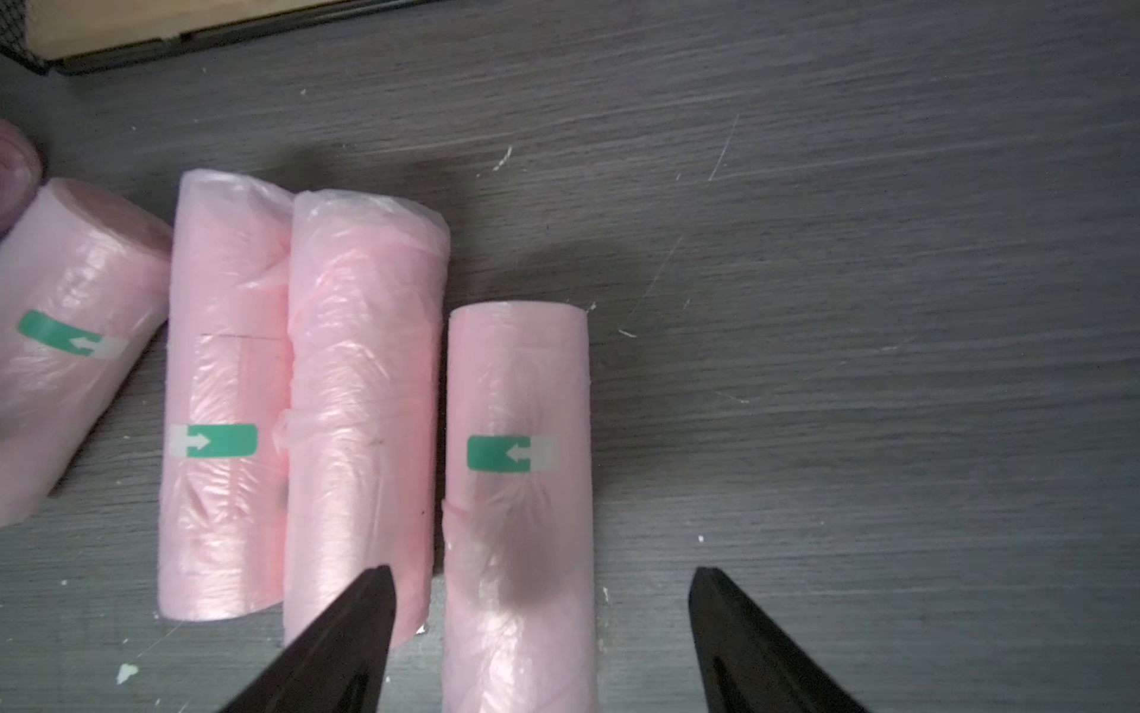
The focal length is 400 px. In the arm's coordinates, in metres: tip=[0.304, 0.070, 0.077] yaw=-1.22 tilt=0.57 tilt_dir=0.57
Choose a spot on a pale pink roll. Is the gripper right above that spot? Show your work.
Pale pink roll: at (520, 644)
Where the gripper would land: (560, 557)
Gap right in the picture ≈ -0.011 m
Gap up in the picture ≈ -0.022 m
Picture right, in the arm's axes = (cos(yaw), sin(yaw)) = (cos(-1.22), sin(-1.22)) = (0.344, -0.939)
Picture up, in the arm's axes = (-sin(yaw), cos(yaw)) = (0.939, 0.344)
Move = gap right × picture right + gap up × picture up = -0.011 × (0.344, -0.939) + (-0.022) × (0.939, 0.344) = (-0.024, 0.003) m
Goal = tip + move = (0.304, 0.070) + (-0.024, 0.003) = (0.280, 0.073) m
Length of the move = √((-0.024)² + 0.003²) = 0.024 m
Lined up (within 0.02 m)? 0.024 ≥ 0.02, so no
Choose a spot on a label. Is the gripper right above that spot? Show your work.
Label: at (496, 454)
Where the gripper would land: (560, 557)
Gap right in the picture ≈ -0.018 m
Gap up in the picture ≈ 0.027 m
Picture right, in the arm's axes = (cos(yaw), sin(yaw)) = (cos(-1.22), sin(-1.22)) = (0.344, -0.939)
Picture up, in the arm's axes = (-sin(yaw), cos(yaw)) = (0.939, 0.344)
Move = gap right × picture right + gap up × picture up = -0.018 × (0.344, -0.939) + 0.027 × (0.939, 0.344) = (0.019, 0.026) m
Goal = tip + move = (0.304, 0.070) + (0.019, 0.026) = (0.323, 0.096) m
Length of the move = √(0.019² + 0.026²) = 0.032 m
Lined up (within 0.02 m)? 0.032 ≥ 0.02, so no
